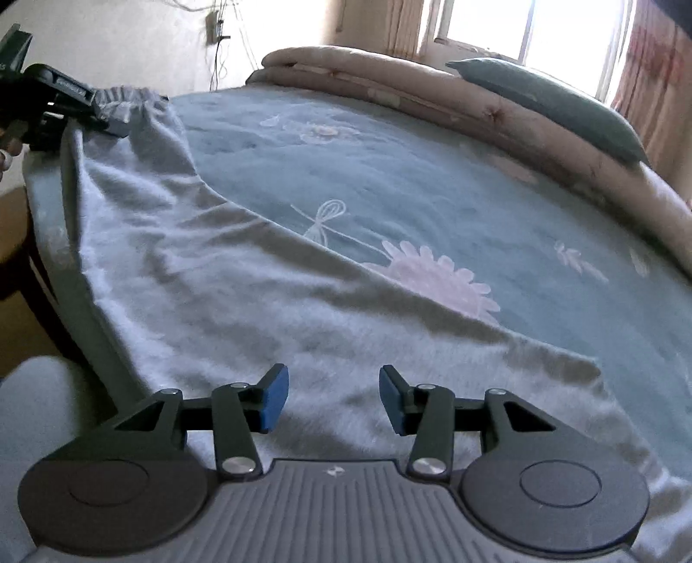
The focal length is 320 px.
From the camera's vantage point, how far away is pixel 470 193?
488mm

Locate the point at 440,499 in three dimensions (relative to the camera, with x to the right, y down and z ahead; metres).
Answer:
(0.018, 0.035, 0.046)

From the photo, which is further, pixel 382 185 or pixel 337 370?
pixel 382 185

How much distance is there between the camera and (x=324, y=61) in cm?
95.8

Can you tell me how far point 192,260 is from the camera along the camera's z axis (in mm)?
278

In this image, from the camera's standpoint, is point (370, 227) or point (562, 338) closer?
point (562, 338)

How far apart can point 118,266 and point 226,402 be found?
24.8 cm

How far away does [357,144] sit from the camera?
57.1 cm

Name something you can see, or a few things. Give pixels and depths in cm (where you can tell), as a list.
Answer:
- rolled pink-beige quilt (368, 82): 92.2 cm
- bright window (532, 30)
- grey-green pillow (549, 103): 65.3 cm

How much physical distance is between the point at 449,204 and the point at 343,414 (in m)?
0.365

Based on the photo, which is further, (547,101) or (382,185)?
(547,101)

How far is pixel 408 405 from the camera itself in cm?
9.6

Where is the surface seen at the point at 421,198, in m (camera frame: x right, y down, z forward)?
(0.122, -0.143, 0.436)

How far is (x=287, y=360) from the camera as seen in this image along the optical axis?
0.722 ft

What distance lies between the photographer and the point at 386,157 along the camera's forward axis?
1.758 ft

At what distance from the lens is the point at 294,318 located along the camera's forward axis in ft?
0.807

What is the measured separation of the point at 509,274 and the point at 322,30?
239.2 centimetres

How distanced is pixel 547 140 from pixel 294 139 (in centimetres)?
67.4
